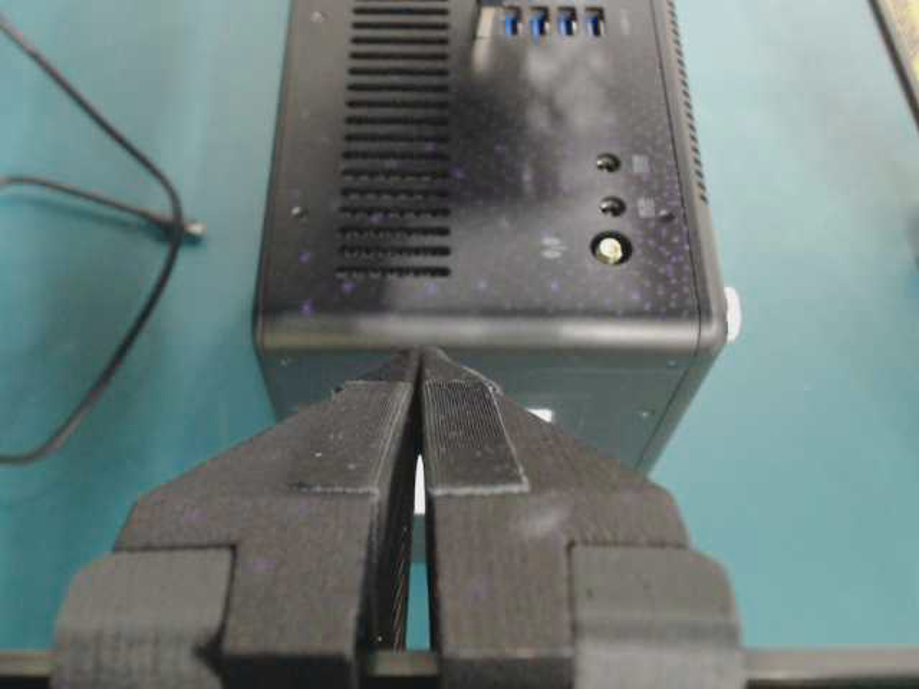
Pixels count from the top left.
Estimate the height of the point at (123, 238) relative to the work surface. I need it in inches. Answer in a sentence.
Measured up from the work surface, the point at (123, 238) is at 0.0 in.

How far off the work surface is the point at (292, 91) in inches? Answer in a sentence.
The point at (292, 91) is 7.6 in above the work surface.

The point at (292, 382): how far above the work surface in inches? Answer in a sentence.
Measured up from the work surface, the point at (292, 382) is at 6.7 in.

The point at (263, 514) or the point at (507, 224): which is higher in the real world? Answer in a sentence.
The one that's higher is the point at (263, 514).

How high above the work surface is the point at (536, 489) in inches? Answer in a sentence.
The point at (536, 489) is 12.3 in above the work surface.

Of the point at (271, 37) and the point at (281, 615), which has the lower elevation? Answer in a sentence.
The one that's lower is the point at (271, 37).

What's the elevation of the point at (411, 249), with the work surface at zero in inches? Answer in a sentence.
Relative to the work surface, the height of the point at (411, 249) is 7.6 in.

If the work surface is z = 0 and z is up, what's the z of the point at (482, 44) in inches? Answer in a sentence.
Measured up from the work surface, the point at (482, 44) is at 7.6 in.

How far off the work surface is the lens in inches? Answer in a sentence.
The camera is 15.1 in above the work surface.

